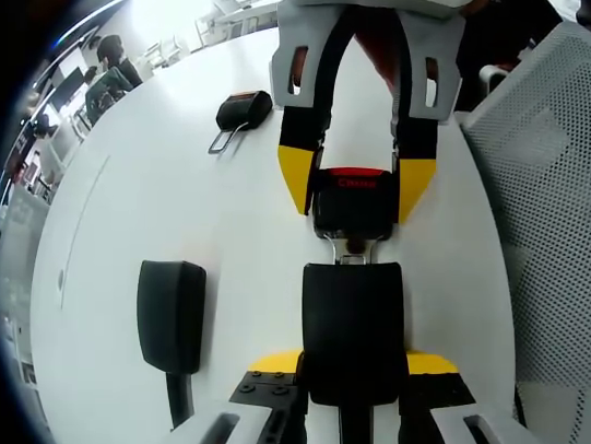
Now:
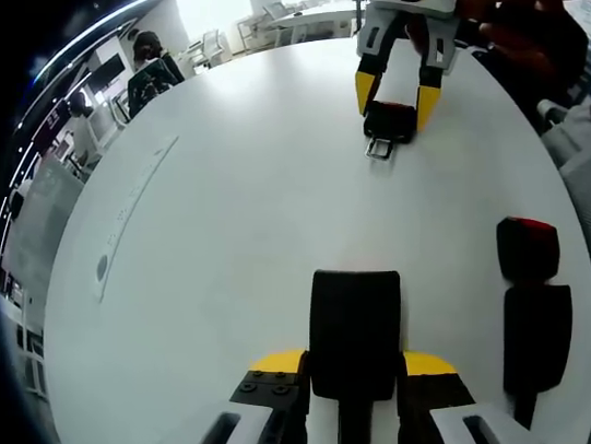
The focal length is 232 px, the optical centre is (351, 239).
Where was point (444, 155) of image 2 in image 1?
hidden
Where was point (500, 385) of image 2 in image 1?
hidden
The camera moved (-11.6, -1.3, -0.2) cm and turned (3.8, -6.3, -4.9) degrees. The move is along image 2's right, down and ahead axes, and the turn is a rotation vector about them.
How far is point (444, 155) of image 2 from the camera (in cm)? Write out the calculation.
Match in image 1: hidden, so can't triangulate
Estimated depth ≈ 20.3 cm
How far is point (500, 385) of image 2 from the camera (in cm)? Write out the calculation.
Match in image 1: hidden, so can't triangulate
Estimated depth ≈ 11.1 cm
